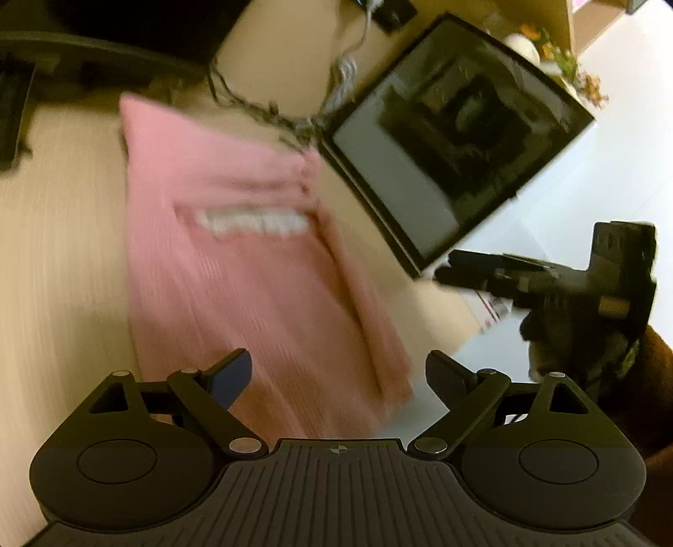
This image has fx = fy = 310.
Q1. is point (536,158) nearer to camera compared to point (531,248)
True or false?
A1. True

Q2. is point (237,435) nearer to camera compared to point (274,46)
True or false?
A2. True

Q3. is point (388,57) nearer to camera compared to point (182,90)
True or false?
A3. False

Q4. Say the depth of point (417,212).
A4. About 19.8 inches

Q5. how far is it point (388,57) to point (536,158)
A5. About 15.5 inches

